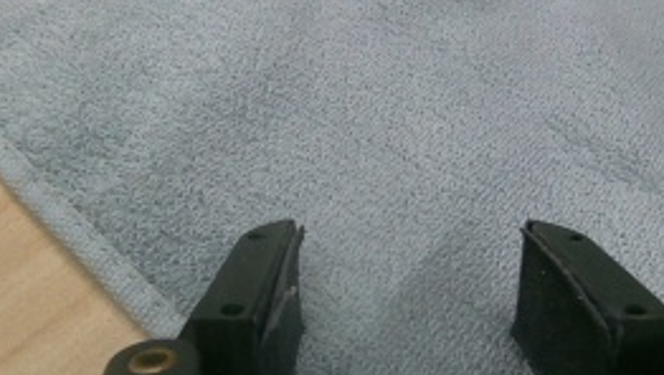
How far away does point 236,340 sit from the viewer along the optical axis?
0.069 metres

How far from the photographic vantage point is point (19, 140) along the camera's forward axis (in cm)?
13.3

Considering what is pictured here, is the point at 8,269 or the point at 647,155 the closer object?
the point at 8,269

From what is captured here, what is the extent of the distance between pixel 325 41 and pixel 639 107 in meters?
0.102

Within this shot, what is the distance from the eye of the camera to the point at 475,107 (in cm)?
16.3

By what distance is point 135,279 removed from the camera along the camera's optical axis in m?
0.098

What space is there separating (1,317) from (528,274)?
101 millimetres

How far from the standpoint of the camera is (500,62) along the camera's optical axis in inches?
6.96

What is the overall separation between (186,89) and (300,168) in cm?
3.6

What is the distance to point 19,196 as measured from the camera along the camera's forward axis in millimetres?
124

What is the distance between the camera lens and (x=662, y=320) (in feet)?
0.214

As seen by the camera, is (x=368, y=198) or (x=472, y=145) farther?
(x=472, y=145)

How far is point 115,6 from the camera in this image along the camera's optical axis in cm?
16.3

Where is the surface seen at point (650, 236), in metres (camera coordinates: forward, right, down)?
(0.134, 0.081, 0.012)

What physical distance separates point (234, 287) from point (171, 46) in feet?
0.316

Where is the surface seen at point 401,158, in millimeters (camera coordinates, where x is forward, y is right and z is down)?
(140, 18, -7)

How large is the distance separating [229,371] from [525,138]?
0.385 ft

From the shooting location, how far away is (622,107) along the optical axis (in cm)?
17.2

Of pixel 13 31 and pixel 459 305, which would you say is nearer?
pixel 459 305

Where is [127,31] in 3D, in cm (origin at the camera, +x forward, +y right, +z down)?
(15.5, -5.5, -4.2)

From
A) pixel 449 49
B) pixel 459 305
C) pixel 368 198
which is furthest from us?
pixel 449 49

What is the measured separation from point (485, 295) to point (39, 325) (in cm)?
8.9

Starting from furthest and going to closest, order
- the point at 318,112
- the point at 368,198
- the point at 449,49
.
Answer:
1. the point at 449,49
2. the point at 318,112
3. the point at 368,198
